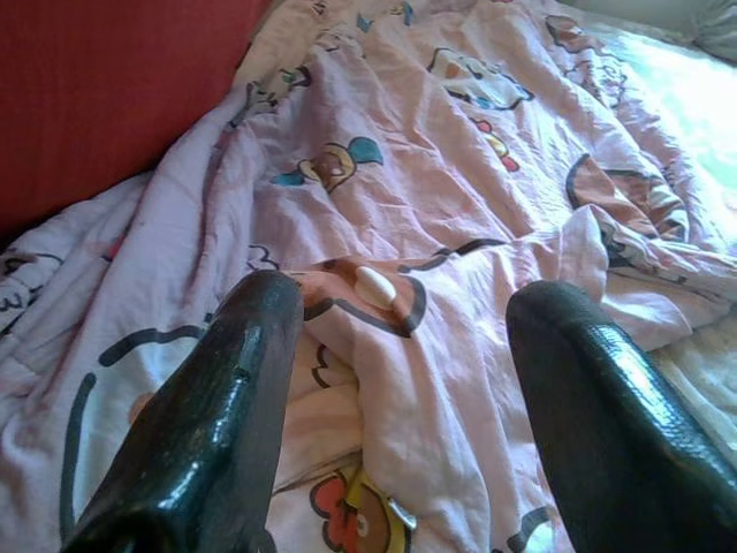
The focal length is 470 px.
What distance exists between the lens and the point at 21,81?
0.795 ft

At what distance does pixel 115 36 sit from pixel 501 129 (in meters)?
0.552

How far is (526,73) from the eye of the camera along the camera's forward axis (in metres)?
0.828

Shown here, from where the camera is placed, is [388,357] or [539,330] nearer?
[539,330]

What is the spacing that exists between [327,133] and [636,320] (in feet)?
1.304

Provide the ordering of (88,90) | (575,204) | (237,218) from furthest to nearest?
1. (575,204)
2. (237,218)
3. (88,90)

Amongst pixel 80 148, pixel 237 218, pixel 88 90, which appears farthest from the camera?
pixel 237 218

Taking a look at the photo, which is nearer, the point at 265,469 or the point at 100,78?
the point at 265,469

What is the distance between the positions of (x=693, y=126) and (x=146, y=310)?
3.295ft

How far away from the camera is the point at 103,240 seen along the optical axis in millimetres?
358

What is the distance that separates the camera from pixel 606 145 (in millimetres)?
717

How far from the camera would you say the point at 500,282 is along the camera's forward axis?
425 mm

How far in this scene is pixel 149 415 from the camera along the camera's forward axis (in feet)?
0.200

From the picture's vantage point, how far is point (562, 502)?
0.263 feet

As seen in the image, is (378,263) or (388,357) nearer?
(388,357)

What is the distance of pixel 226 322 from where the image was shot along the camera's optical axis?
7.8 cm

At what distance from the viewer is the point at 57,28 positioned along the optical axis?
240 mm

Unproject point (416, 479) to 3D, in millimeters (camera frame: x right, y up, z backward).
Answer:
(27, -122, -288)

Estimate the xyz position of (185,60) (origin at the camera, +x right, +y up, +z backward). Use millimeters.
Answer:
(-160, 189, -395)

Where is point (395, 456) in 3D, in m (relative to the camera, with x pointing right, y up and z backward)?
(0.014, -0.108, -0.289)

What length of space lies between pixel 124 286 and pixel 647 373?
344 millimetres

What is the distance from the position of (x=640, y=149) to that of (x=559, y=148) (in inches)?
6.16

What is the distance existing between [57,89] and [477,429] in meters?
0.340
